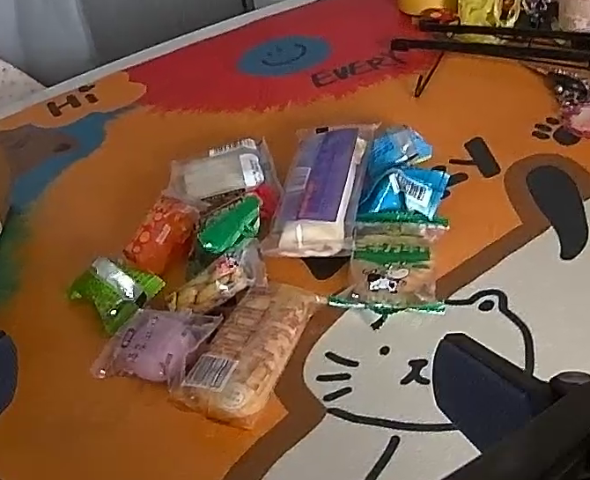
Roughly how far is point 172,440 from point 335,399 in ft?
0.280

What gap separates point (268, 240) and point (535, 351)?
0.169 metres

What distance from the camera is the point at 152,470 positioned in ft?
1.011

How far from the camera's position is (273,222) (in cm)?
39.8

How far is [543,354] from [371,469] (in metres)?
0.111

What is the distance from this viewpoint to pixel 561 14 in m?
0.584

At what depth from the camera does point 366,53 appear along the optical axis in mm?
620

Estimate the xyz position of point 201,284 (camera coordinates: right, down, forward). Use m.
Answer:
(-0.053, 0.025, 0.372)

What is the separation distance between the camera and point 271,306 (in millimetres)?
352

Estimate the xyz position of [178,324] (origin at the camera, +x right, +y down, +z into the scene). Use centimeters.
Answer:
(-6.2, 4.6, 34.8)

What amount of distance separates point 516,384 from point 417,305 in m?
0.251

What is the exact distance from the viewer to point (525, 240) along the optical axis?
396 mm

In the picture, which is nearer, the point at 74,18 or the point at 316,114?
the point at 316,114

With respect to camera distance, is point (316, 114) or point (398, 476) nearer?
point (398, 476)

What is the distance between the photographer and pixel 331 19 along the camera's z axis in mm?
695

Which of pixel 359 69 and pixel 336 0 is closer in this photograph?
pixel 359 69

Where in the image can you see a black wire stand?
(510, 48)

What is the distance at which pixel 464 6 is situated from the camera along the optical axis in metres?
0.605
